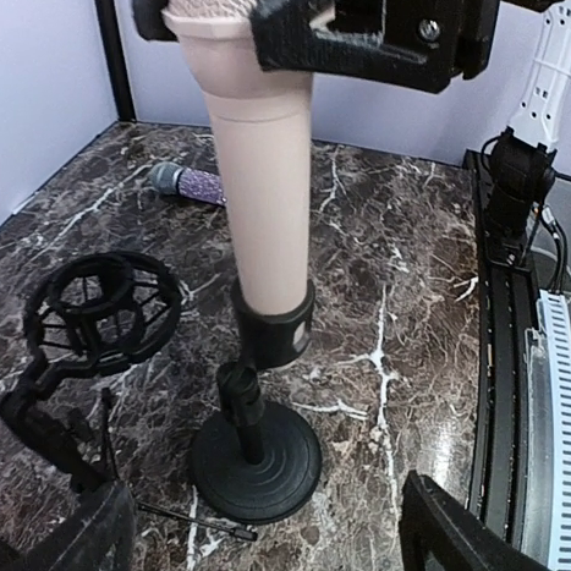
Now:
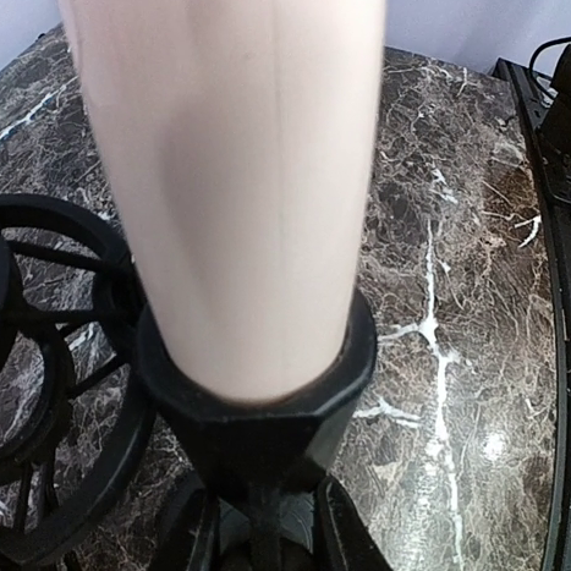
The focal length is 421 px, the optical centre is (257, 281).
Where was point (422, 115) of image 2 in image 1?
[390, 207]
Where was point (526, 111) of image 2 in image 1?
[479, 195]
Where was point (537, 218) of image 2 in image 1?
[474, 279]
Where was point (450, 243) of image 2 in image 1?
[399, 301]
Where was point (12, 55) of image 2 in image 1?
[74, 151]
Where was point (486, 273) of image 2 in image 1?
[424, 320]
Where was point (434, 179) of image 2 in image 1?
[393, 255]
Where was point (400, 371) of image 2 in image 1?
[354, 383]
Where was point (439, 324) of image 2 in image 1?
[385, 354]
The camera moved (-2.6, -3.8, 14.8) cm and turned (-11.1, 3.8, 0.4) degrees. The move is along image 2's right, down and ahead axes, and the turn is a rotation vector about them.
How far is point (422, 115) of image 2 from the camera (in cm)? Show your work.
Match in image 1: (390, 207)
Lens distortion: too large to triangulate
Depth by eye ≈ 40.5 cm
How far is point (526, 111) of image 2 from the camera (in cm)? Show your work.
Match in image 1: (479, 195)
Lens distortion: too large to triangulate
Depth by eye ≈ 41.7 cm
